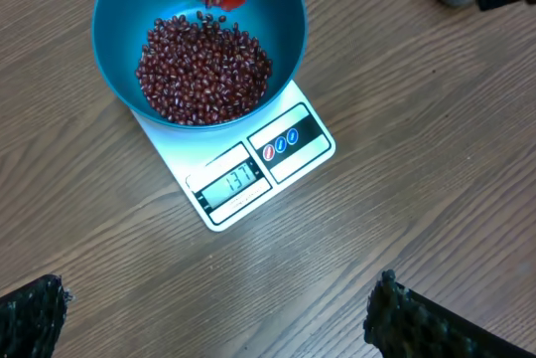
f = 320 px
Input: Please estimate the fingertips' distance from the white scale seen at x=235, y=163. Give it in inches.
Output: 8.9 inches
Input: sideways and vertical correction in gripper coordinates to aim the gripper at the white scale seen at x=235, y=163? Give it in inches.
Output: Right 0.5 inches; down 2.1 inches
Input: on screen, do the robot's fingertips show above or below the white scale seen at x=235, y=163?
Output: Below
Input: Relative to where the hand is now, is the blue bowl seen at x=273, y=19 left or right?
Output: Right
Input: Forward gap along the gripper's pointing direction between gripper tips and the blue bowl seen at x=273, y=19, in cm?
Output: 25.6 centimeters
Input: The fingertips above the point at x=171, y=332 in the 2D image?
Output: Yes
